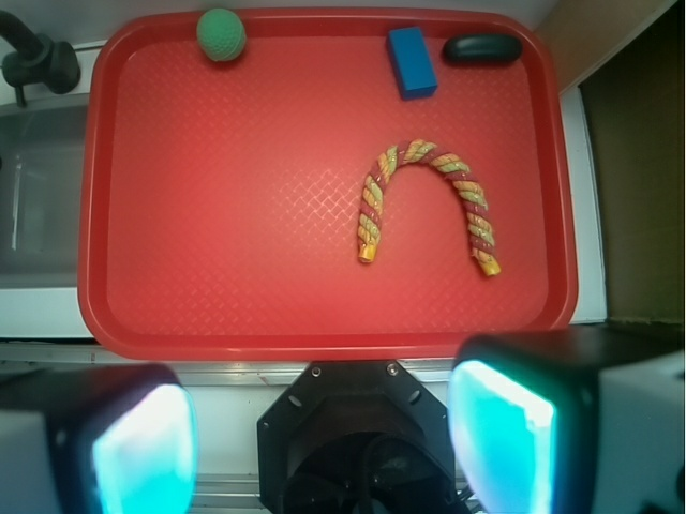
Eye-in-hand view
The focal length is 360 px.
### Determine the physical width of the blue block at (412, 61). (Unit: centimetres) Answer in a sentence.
Edge to edge, the blue block at (412, 61) spans 3.3cm.

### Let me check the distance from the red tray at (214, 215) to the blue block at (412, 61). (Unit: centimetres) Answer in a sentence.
Going straight from the red tray at (214, 215) to the blue block at (412, 61) covers 21.7cm.

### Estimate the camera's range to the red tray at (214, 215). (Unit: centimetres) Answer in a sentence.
Seen from the camera, the red tray at (214, 215) lies at a depth of 29.9cm.

